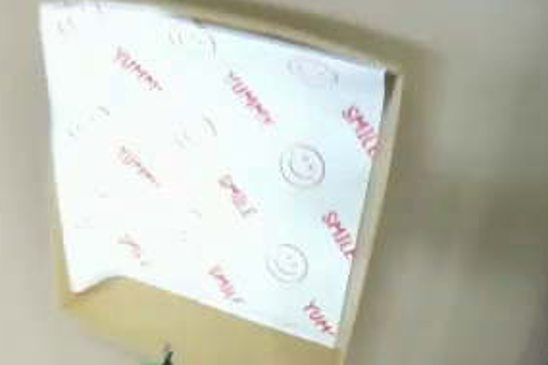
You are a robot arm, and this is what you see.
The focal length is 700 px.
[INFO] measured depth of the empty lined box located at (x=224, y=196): 28.1 centimeters
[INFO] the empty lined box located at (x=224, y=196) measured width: 13.3 centimeters
